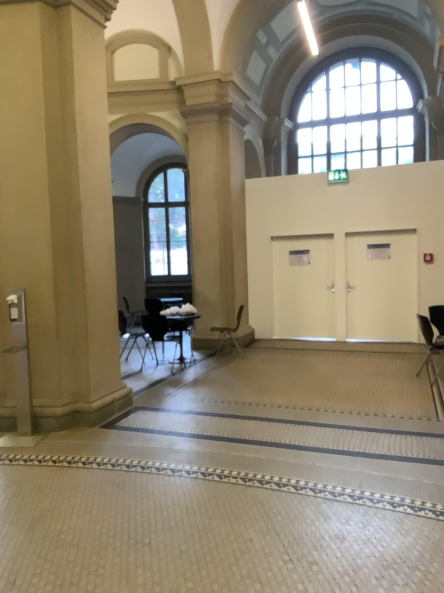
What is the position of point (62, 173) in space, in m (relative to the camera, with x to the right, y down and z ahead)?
(-1.52, -1.14, 4.70)

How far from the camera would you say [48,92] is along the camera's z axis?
462 centimetres

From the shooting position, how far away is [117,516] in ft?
9.88

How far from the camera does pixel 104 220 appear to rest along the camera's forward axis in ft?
16.2

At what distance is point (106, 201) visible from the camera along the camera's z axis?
4.96 metres

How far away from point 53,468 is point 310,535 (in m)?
2.03

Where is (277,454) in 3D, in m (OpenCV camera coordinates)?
(0.43, 1.26, 3.93)

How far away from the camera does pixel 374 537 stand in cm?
272

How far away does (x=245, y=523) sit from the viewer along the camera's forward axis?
2.89 metres

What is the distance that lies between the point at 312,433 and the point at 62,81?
3962 mm

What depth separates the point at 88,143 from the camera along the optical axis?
4859 millimetres

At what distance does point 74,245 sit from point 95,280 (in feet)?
1.27

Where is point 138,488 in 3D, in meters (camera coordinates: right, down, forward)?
(-0.57, 1.31, 3.38)

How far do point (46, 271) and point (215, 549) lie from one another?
9.81 ft

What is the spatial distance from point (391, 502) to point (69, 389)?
3.07m

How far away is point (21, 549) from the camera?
271 centimetres

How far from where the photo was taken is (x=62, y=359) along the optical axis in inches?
187

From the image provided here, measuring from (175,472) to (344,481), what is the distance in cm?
120
